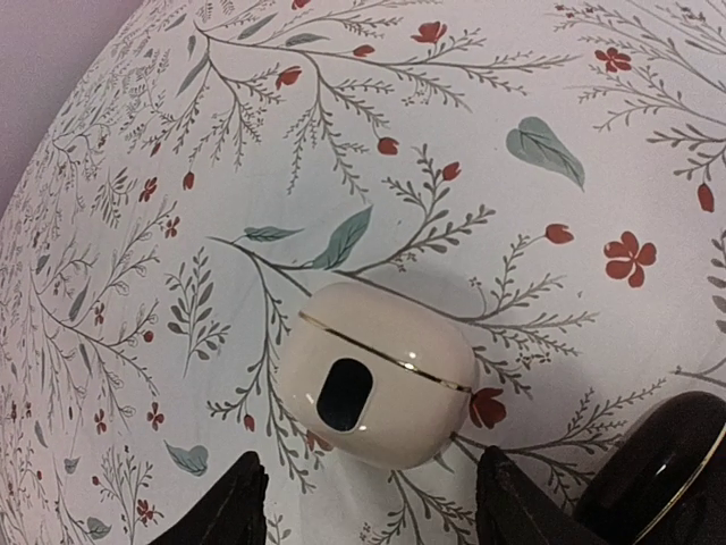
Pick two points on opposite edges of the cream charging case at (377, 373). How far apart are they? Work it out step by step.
True span ≈ 4.3 cm
Endpoints: (341, 449), (412, 302)
Apparent span = √((412 - 341)² + (449 - 302)²) = 163 px
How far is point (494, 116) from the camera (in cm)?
12.6
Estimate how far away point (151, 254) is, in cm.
18.1
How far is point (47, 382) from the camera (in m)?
0.205
